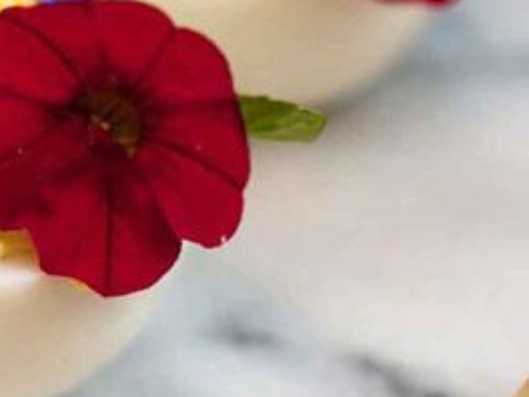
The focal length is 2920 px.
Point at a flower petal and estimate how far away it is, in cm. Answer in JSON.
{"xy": [195, 141], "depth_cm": 31.8}
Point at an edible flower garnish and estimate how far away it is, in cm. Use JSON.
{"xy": [111, 139], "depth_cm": 31.7}
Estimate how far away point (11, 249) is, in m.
0.320
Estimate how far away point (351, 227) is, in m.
0.367
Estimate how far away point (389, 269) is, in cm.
36.0
